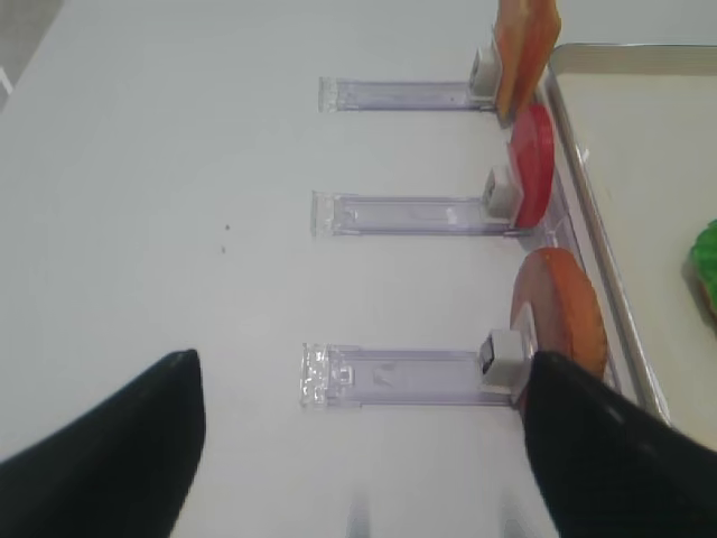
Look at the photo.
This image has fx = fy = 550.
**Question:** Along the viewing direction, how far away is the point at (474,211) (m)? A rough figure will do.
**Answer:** 0.41 m

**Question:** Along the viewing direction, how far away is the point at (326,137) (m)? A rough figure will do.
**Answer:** 0.46 m

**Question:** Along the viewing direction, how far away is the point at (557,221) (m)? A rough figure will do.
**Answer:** 0.40 m

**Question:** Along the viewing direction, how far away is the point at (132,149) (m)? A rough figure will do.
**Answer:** 0.46 m

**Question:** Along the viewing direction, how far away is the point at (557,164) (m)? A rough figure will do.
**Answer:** 0.43 m

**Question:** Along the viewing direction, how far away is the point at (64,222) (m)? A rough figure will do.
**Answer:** 0.41 m

